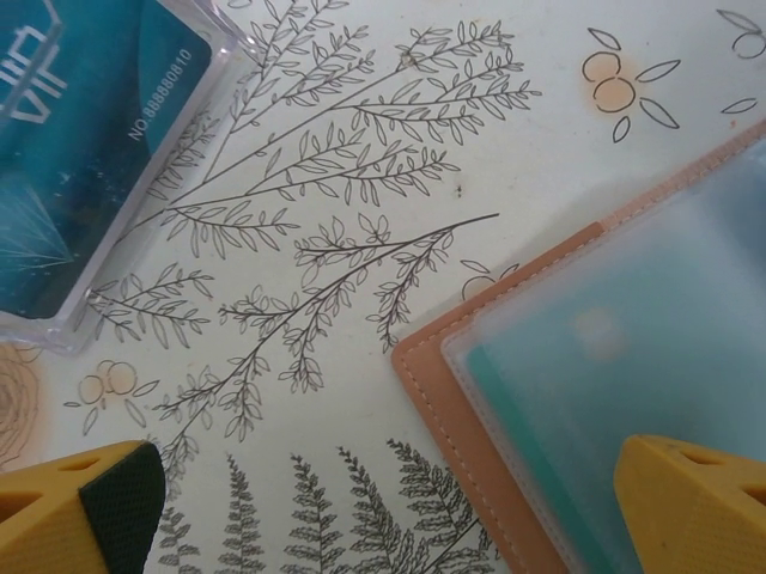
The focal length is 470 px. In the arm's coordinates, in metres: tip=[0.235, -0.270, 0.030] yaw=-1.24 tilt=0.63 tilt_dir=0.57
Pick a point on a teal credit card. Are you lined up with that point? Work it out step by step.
Teal credit card: at (99, 98)
Spot straight below the gripper: (404, 444)
Offset right in the image ≈ -0.070 m
Offset up in the image ≈ 0.086 m
Image right, in the arm's axes = (cos(yaw), sin(yaw)) = (cos(-1.24), sin(-1.24)) = (0.325, -0.946)
Image up, in the arm's axes = (-sin(yaw), cos(yaw)) = (0.946, 0.325)
Move = offset right × image right + offset up × image up = -0.070 × (0.325, -0.946) + 0.086 × (0.946, 0.325) = (0.059, 0.094) m
Target = tip + move = (0.235, -0.270) + (0.059, 0.094) = (0.294, -0.176) m
Length of the move = √(0.059² + 0.094²) = 0.111 m
Lined up (within 0.02 m)? 0.111 ≥ 0.02, so no
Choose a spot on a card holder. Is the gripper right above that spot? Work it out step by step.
Card holder: at (511, 429)
Spot straight below the gripper: (404, 444)
Offset right in the image ≈ 0.026 m
Offset up in the image ≈ 0.005 m
Image right, in the arm's axes = (cos(yaw), sin(yaw)) = (cos(-1.24), sin(-1.24)) = (0.325, -0.946)
Image up, in the arm's axes = (-sin(yaw), cos(yaw)) = (0.946, 0.325)
Move = offset right × image right + offset up × image up = 0.026 × (0.325, -0.946) + 0.005 × (0.946, 0.325) = (0.013, -0.023) m
Target = tip + move = (0.235, -0.270) + (0.013, -0.023) = (0.248, -0.293) m
Length of the move = √(0.013² + (-0.023)²) = 0.026 m
Lined up (within 0.02 m)? 0.026 ≥ 0.02, so no
